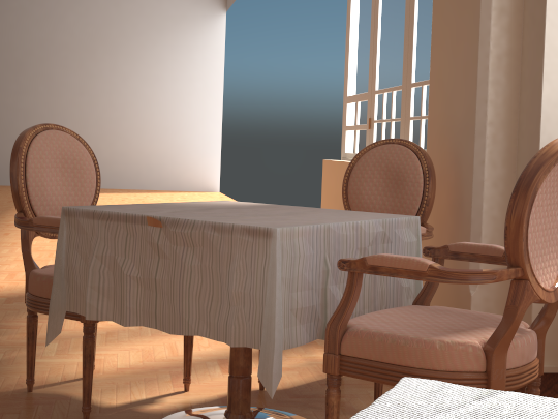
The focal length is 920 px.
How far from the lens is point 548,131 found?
10.3 ft

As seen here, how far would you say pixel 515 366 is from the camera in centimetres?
225

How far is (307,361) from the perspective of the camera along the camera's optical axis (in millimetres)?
3814

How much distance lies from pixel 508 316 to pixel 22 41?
627 inches

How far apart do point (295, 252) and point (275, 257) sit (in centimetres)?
8

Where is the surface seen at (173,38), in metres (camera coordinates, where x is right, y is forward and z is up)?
(-2.01, 17.26, 3.23)

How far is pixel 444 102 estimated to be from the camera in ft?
11.9

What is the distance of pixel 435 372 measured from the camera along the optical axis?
7.18 feet

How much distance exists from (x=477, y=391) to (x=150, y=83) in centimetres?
1688

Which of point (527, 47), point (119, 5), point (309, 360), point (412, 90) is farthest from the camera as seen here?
point (119, 5)

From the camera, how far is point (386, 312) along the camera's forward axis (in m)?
2.54

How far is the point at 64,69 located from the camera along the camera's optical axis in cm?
1697

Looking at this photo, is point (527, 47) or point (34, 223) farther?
point (527, 47)

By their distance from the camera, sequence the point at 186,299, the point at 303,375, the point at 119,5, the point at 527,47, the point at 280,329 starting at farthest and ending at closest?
the point at 119,5 → the point at 303,375 → the point at 527,47 → the point at 186,299 → the point at 280,329

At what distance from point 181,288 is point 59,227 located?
0.69 meters

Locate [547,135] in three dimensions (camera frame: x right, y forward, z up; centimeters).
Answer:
(92, 314, 26)

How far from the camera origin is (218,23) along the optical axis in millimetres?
17383

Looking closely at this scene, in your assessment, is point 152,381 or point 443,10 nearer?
point 152,381

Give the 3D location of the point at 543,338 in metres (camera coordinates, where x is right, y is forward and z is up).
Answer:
(0.69, 2.41, -0.34)

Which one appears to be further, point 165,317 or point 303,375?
point 303,375

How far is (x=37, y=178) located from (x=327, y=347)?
4.45 feet

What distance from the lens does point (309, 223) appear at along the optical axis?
2.41m

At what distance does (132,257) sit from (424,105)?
3290 mm
